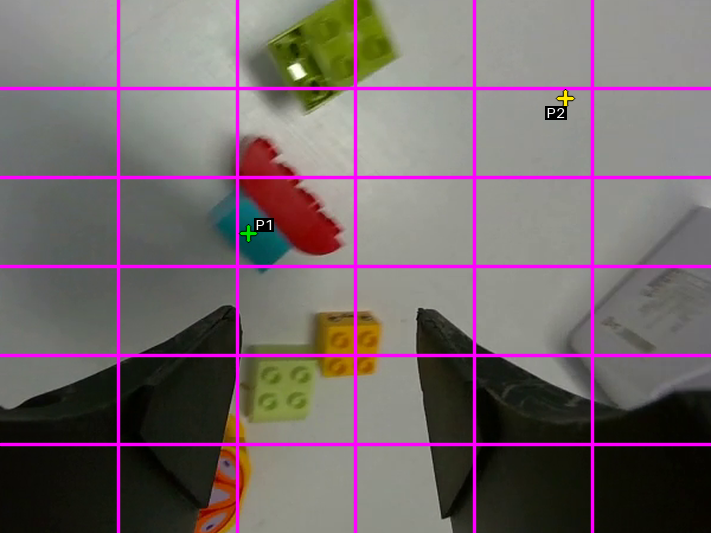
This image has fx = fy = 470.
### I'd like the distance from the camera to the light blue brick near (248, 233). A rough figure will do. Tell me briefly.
Looks like 205 millimeters.

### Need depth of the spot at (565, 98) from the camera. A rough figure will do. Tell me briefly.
Estimated at 274 millimeters.

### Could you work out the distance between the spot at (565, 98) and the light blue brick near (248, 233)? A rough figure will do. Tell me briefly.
I'd say 203 millimeters.

